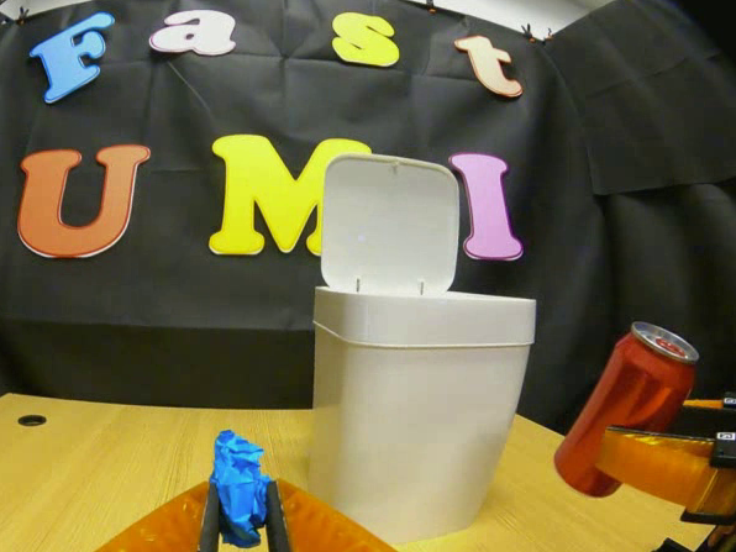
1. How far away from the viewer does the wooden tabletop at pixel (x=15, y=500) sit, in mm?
Maybe 213 mm.
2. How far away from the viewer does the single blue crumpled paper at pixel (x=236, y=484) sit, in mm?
Maybe 121 mm.
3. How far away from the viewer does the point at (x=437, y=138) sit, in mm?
Maybe 928 mm.
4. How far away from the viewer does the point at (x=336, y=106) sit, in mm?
Maybe 847 mm.
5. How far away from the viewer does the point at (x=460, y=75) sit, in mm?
Maybe 981 mm.
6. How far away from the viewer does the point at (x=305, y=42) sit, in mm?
Maybe 847 mm.
